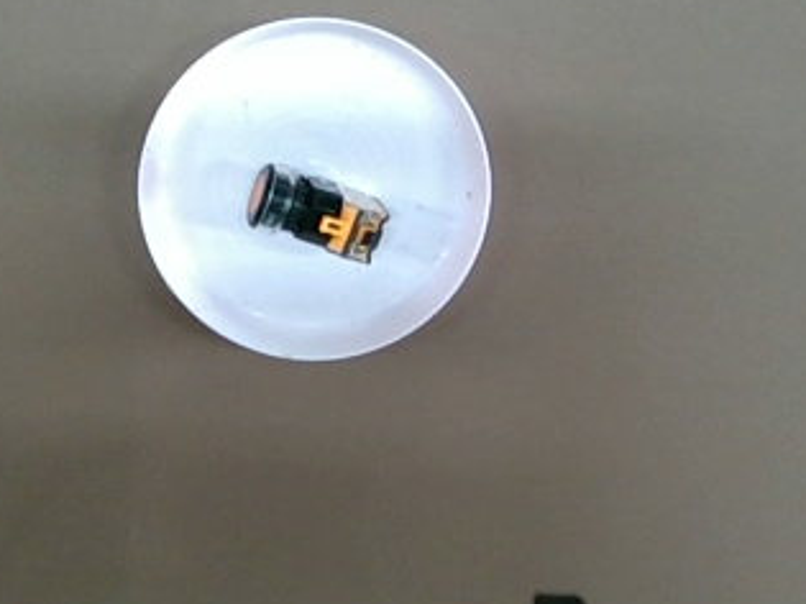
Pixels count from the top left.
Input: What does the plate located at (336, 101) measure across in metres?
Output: 0.186 m
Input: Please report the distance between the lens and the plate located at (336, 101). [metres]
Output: 0.524 m
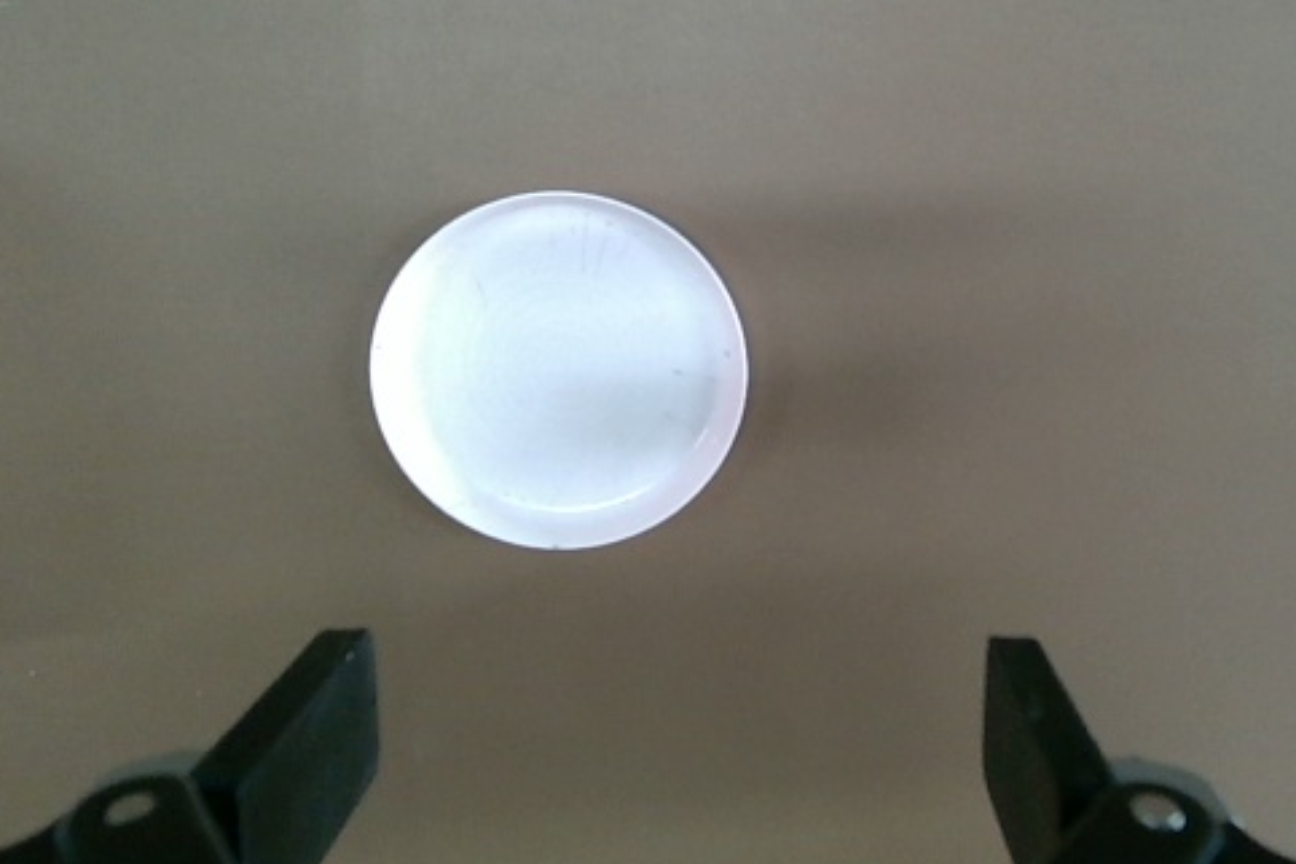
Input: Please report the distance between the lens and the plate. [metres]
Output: 0.530 m
